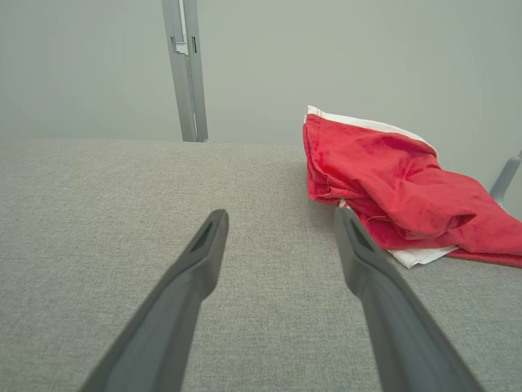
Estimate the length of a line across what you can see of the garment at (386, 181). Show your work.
Actual size ≈ 24.2 cm
Opposite edges: (304, 125), (504, 263)
Apparent size = √((504 - 304)² + (263 - 125)²) = 243 px
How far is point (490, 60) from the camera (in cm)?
60.8
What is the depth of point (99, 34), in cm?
54.8
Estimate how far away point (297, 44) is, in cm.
57.9
